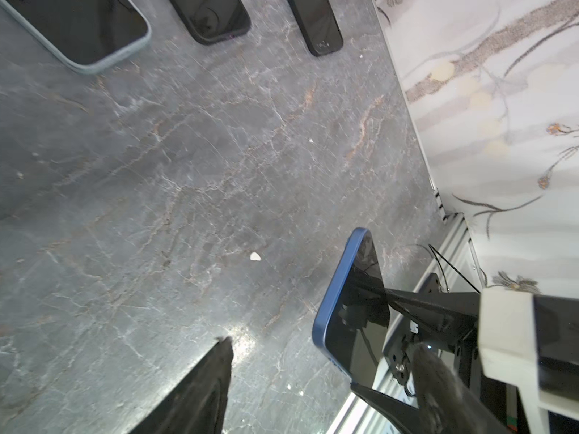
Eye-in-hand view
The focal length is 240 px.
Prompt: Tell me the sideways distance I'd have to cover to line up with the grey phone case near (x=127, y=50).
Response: That's 16.2 centimeters to the left.

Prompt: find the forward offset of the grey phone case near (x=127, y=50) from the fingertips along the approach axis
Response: Looks like 18.1 centimeters.

